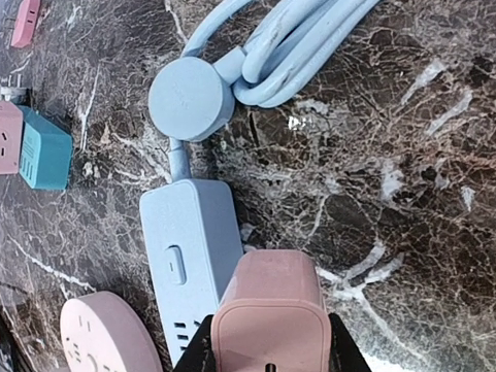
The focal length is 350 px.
Suppose you stand behind the camera facing the same way. Which shoulder, right or left, is the blue cube adapter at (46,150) closer to? Return JSON.
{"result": "left"}
Swiping the blue cube adapter toward the gripper: left or right, from the camera's view? Return JSON.
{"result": "right"}
